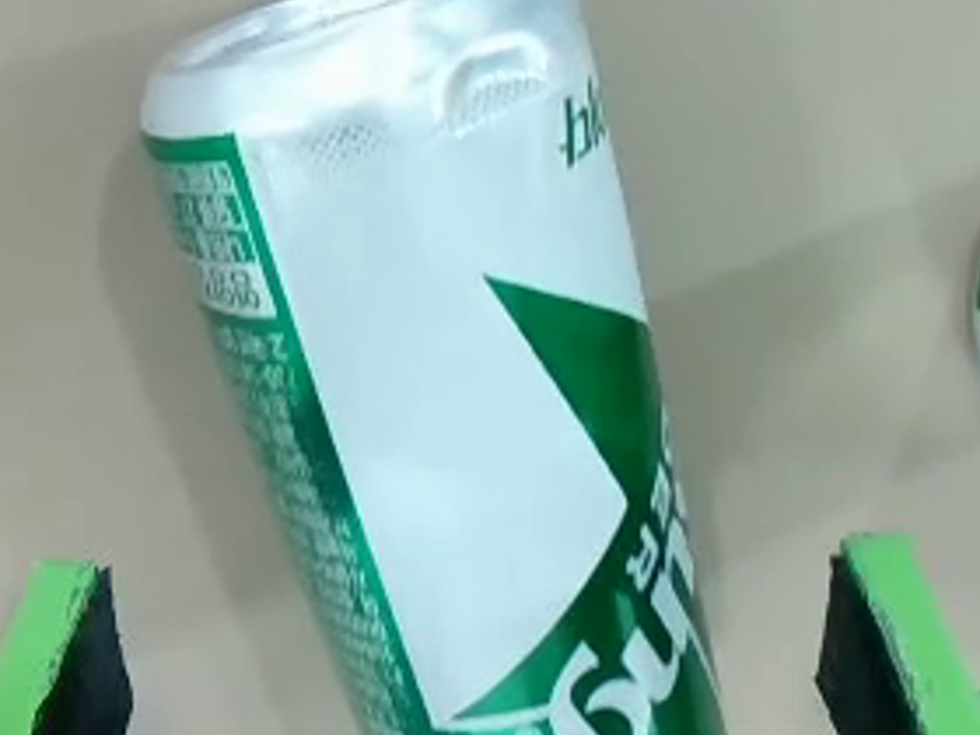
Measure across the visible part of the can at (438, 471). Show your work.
Real span ≈ 4.7 cm
Edges: (279, 517), (663, 407)
Span in the image = √((663 − 279)² + (517 − 407)²) = 399 px
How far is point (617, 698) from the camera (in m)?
0.15
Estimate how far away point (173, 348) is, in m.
0.17
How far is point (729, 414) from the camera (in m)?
0.20
